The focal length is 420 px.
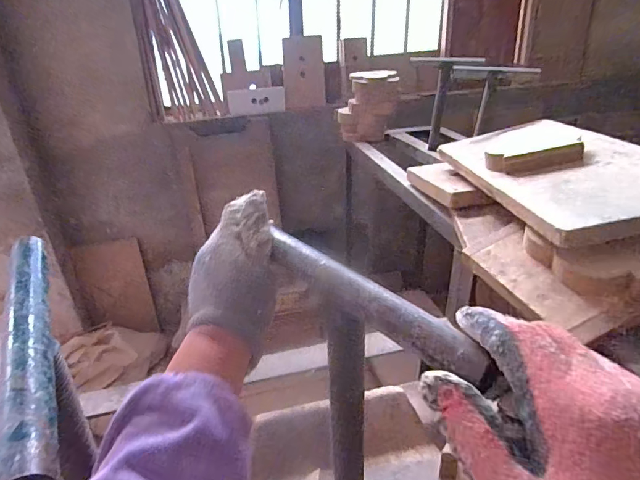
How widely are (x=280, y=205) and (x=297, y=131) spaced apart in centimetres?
33.4

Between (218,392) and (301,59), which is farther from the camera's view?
(301,59)

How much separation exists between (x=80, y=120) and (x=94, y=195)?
0.996 ft

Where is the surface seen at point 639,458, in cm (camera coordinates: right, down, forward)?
(11.6, 8.0, 16.7)

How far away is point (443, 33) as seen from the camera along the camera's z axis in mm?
1810

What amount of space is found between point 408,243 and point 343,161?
20.76 inches

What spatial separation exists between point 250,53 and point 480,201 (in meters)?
1.228

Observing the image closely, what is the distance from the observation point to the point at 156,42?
5.076ft

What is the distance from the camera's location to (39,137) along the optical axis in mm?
1471

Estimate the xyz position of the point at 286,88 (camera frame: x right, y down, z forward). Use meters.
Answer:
(-0.150, -0.636, 1.724)

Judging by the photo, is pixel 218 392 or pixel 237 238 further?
pixel 237 238

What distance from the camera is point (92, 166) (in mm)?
1618

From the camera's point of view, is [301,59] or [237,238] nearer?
[237,238]

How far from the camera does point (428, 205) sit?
1.038 m

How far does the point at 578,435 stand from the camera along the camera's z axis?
0.172 meters

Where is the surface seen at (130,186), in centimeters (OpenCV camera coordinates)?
(-80.8, -22.7, 168.4)

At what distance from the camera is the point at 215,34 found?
5.315 feet

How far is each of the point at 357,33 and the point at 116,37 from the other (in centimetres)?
96.5

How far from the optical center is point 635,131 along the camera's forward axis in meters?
2.066

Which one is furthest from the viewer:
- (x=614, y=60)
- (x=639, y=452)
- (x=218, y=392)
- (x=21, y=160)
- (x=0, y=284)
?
(x=614, y=60)

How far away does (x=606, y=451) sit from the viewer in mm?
168

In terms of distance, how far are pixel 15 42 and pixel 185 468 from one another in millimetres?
1704

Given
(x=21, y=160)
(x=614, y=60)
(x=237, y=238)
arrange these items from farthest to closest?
(x=614, y=60) > (x=21, y=160) > (x=237, y=238)
